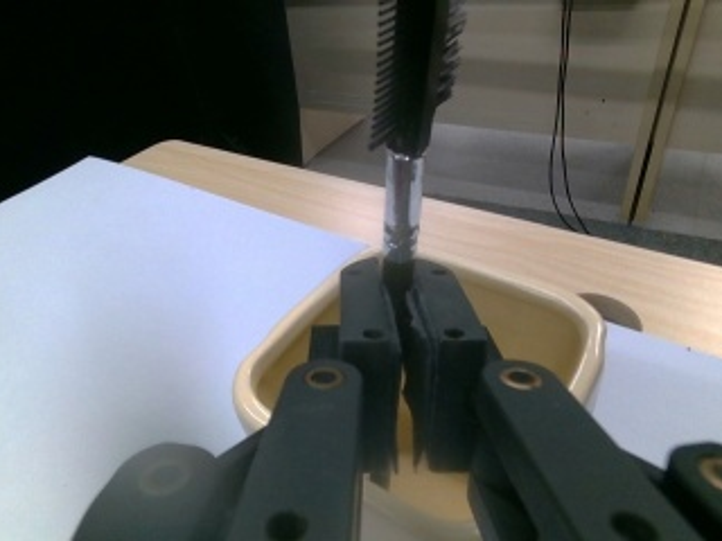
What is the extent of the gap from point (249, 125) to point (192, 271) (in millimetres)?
1099

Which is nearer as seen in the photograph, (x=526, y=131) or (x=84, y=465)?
(x=84, y=465)

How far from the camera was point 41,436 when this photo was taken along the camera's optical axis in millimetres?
260

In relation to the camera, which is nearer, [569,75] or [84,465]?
[84,465]

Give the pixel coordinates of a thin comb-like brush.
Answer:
[416,68]

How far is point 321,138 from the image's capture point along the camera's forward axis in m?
1.898

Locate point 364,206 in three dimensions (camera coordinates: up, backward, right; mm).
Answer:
(57, -433, 3)

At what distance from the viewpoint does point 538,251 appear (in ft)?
1.179

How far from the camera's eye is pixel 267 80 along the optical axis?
4.085 feet

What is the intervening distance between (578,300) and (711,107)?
4.297 feet

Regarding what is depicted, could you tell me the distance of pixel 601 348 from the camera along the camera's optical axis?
12.8 cm

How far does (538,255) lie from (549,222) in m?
1.255

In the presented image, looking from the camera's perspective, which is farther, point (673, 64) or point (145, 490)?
point (673, 64)

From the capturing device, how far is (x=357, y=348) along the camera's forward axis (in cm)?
7.8

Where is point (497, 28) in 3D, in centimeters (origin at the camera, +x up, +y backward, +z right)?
(62.1, -125.5, 34.9)

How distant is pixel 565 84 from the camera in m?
1.262

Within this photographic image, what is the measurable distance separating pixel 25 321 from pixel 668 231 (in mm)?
1563

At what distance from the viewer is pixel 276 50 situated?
1.220 meters
